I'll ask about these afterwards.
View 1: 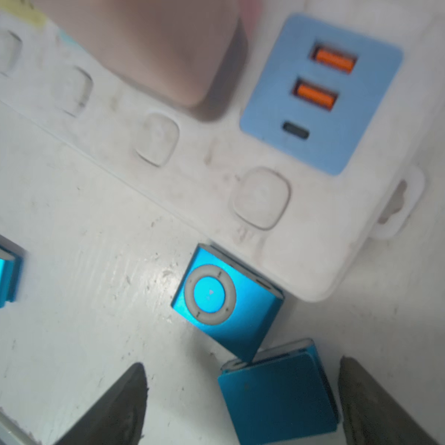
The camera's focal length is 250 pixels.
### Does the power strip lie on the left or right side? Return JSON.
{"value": "right"}

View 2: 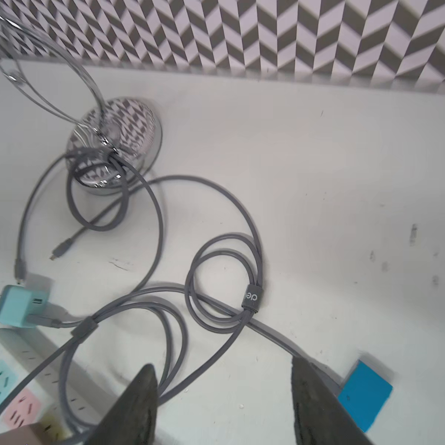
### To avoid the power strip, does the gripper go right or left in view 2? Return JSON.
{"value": "right"}

